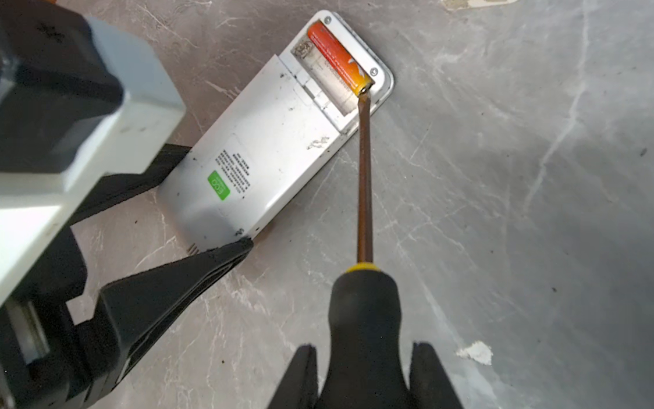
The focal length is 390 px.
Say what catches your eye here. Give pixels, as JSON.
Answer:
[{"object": "screwdriver", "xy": [365, 166]}]

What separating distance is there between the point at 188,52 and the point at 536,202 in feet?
0.95

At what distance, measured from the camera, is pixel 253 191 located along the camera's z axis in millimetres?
201

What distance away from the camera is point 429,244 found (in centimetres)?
16.9

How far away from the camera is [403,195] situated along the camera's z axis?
7.04 inches

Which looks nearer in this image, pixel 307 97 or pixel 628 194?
pixel 628 194

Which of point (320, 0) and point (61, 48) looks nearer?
point (61, 48)

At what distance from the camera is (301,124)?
0.19 m

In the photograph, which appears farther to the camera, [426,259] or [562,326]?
[426,259]

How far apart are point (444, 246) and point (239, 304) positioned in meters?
0.14

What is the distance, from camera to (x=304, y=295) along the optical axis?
0.21m

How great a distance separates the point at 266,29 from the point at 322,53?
9.2cm

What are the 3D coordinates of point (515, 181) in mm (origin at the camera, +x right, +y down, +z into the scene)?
(73, -8, 146)

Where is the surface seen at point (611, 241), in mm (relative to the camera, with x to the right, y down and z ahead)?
(95, 11, 125)

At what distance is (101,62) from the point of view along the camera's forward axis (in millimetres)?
98

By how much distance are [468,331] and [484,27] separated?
0.12 m

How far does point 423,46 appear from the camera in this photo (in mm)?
177

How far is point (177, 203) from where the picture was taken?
0.22 meters
